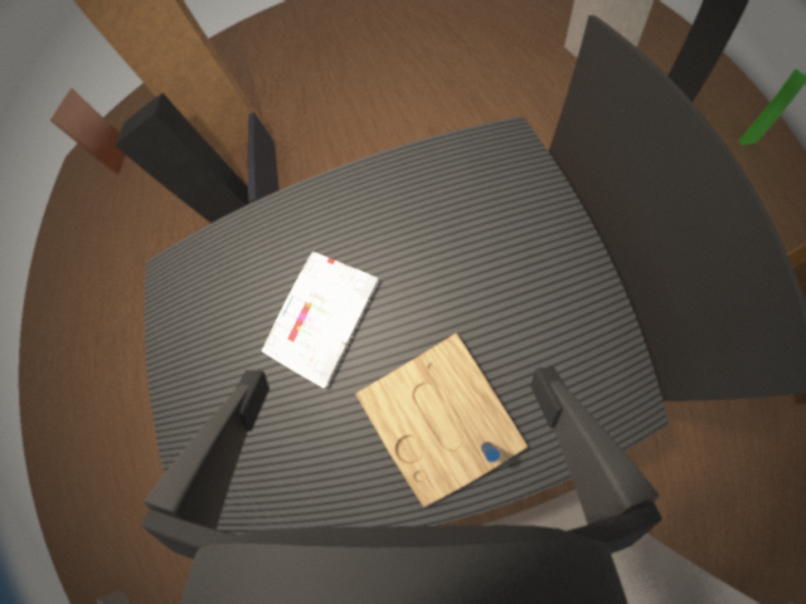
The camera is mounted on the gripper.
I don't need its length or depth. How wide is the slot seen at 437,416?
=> About 0.04 m.
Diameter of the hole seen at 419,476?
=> About 0.02 m.
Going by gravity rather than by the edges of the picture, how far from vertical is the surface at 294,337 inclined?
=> About 90°.
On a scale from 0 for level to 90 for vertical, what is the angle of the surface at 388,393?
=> About 0°.
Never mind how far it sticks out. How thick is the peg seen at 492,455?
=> About 0.02 m.
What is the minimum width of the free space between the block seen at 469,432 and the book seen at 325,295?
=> About 0.05 m.
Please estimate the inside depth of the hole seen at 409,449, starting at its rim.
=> About 0.01 m.
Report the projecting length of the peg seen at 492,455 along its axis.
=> About 0.06 m.
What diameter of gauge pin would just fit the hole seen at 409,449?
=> About 0.05 m.
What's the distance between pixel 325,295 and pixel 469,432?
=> About 0.32 m.
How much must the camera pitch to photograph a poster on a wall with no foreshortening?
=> About 73°.
